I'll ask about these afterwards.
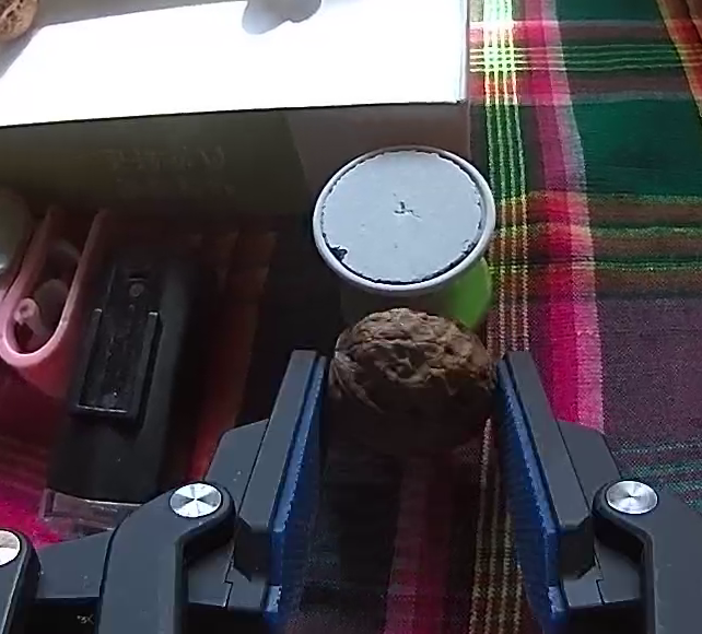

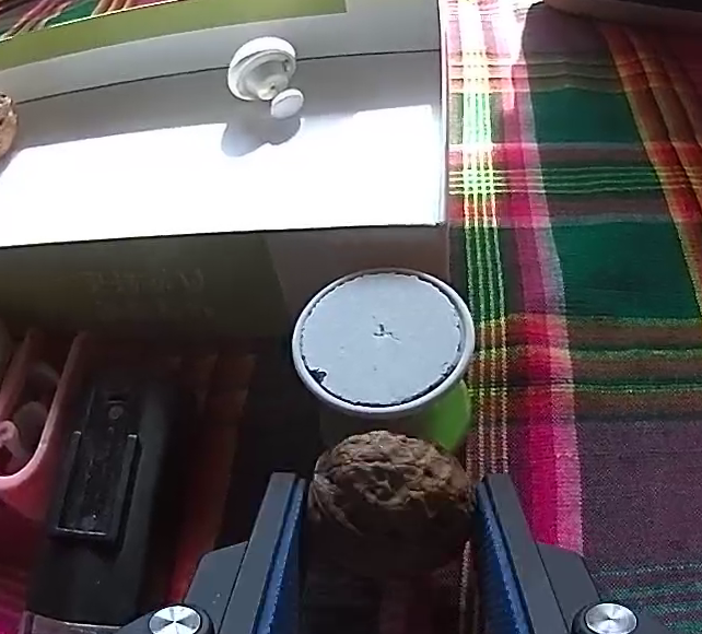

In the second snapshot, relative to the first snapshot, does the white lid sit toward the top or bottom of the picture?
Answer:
bottom
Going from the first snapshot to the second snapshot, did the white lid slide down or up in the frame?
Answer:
down
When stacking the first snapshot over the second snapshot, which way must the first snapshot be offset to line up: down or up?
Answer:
down
